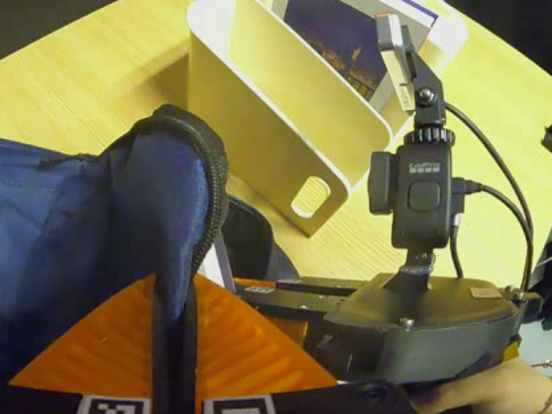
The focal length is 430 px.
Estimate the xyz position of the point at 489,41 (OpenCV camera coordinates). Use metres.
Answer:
(0.453, -0.329, 0.721)

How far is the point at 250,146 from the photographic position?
0.437 metres

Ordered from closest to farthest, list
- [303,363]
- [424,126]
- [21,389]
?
[21,389] < [303,363] < [424,126]

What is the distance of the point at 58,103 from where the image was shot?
0.486 metres

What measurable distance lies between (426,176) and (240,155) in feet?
0.837

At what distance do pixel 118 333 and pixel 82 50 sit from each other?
1.840 ft

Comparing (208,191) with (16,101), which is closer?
(208,191)

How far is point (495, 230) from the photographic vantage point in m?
0.557

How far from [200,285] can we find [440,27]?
1.722 feet

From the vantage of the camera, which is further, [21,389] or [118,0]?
[118,0]

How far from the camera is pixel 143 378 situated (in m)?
0.088

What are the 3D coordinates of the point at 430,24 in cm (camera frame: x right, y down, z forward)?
(15.2, -17.2, 33.6)

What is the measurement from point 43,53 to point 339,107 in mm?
428

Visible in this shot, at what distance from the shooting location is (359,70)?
16.61 inches

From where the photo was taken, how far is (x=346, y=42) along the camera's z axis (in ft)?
1.321

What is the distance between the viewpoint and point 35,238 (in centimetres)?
32.4

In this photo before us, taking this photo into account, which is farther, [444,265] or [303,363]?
[444,265]

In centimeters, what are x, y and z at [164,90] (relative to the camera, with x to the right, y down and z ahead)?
(-14.8, -17.7, 53.5)

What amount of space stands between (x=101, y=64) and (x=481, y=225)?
1.966ft

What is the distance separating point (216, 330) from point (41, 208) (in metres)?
0.291

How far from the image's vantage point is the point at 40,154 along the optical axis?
13.81 inches

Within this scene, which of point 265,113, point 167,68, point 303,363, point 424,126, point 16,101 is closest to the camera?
point 303,363

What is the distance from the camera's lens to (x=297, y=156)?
15.36 inches
